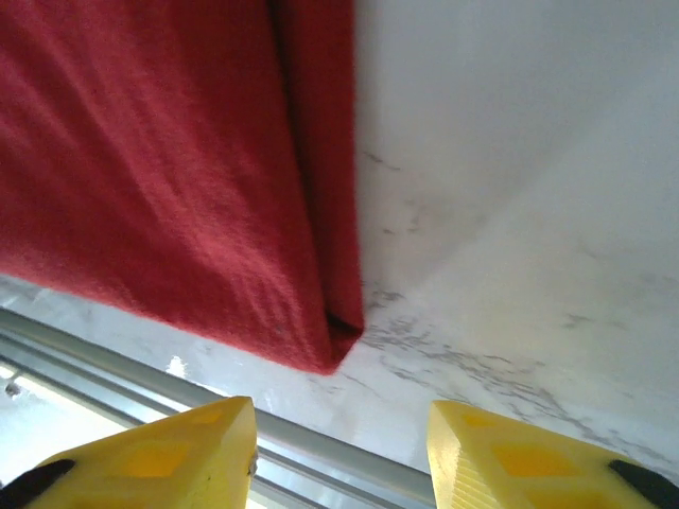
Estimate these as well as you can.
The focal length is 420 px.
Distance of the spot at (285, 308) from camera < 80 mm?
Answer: no
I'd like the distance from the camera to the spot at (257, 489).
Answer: 213 mm
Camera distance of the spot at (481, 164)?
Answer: 74 mm
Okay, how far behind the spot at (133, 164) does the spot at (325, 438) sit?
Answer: 44 mm
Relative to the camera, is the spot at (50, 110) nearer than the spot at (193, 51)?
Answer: no
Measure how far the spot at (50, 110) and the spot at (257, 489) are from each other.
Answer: 192 mm
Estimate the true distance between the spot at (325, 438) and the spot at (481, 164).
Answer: 120 mm
